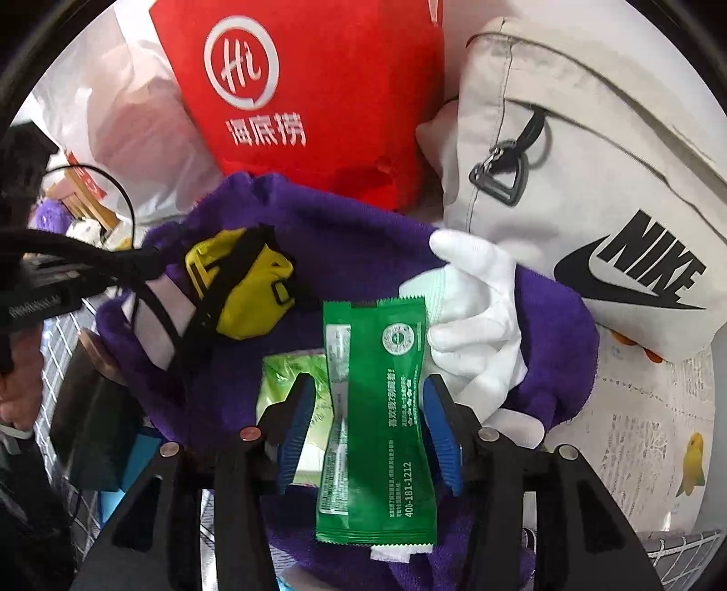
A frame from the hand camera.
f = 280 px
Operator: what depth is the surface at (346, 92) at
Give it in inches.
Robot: roughly 5.2 in
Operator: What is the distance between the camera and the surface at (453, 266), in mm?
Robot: roughly 142 mm
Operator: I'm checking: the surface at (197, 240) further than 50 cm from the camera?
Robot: no
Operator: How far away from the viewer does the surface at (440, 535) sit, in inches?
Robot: roughly 3.9 in
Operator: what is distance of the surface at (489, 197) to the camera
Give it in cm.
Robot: roughly 14.9 cm
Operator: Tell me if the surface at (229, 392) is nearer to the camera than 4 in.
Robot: no
